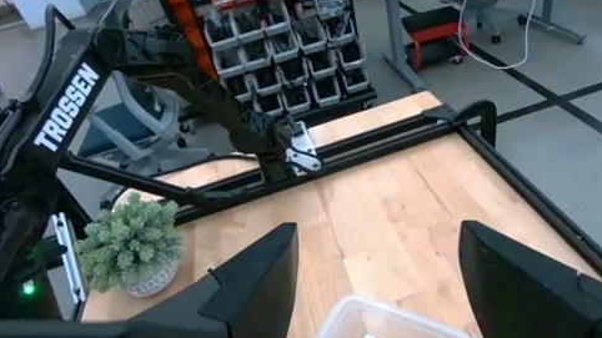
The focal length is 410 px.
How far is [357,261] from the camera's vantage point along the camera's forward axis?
60.3cm

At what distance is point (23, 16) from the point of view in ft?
16.873

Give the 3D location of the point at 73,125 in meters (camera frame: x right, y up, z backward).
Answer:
(-0.206, 0.040, -0.388)

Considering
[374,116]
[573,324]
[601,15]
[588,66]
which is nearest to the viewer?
[573,324]

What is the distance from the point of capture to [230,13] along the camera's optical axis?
2199 mm

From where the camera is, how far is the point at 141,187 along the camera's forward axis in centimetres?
71.3

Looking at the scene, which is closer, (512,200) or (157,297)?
(512,200)

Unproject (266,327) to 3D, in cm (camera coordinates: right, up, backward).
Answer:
(-0.6, -3.0, -7.7)

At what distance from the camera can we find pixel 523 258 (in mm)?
77

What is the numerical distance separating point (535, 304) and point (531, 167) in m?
2.002

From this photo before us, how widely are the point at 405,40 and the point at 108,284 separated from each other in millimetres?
2638

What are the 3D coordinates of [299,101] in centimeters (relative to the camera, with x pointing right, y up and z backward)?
(-0.5, 40.9, -247.0)

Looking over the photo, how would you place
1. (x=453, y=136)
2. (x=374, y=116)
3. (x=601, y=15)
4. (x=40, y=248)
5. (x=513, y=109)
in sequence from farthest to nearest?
(x=601, y=15) > (x=513, y=109) > (x=374, y=116) > (x=453, y=136) > (x=40, y=248)

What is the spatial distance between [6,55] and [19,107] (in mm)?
5365

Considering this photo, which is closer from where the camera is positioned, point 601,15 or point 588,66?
point 588,66

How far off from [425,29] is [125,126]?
6.208 feet

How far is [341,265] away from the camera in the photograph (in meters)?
0.607

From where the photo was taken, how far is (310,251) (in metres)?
0.644

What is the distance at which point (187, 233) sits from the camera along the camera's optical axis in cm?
75.8

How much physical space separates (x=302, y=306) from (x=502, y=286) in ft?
1.709

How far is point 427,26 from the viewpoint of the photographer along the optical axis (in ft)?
8.505

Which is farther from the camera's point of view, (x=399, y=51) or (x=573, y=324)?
(x=399, y=51)

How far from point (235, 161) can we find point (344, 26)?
161.4cm
